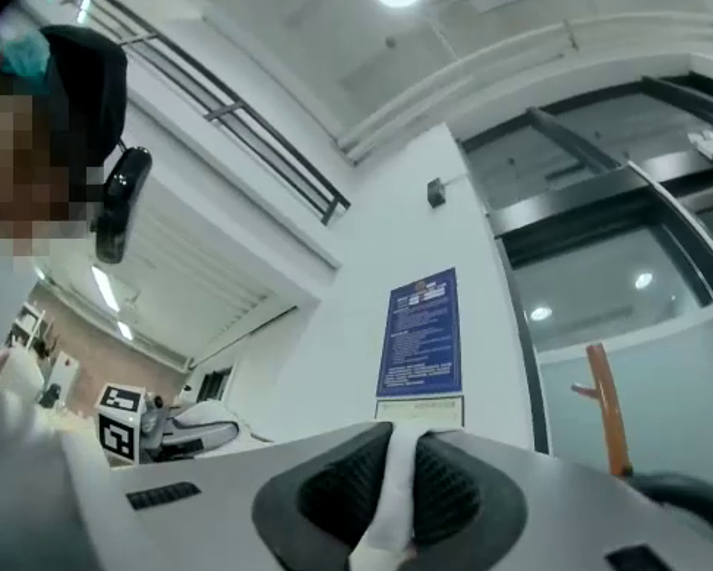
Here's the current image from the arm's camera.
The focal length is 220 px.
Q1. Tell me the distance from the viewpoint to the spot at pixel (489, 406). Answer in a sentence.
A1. It's about 0.420 meters away.

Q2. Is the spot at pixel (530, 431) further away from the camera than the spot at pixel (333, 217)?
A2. No

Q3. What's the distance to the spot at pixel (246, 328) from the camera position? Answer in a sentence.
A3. I'd estimate 2.272 meters.

